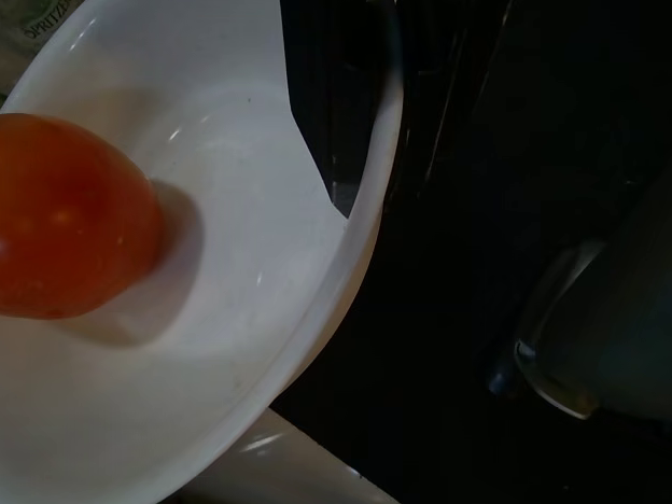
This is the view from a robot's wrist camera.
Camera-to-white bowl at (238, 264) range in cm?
13.7
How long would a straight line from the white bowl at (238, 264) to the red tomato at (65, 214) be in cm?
4.9
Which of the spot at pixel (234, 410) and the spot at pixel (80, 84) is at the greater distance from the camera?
spot at pixel (80, 84)
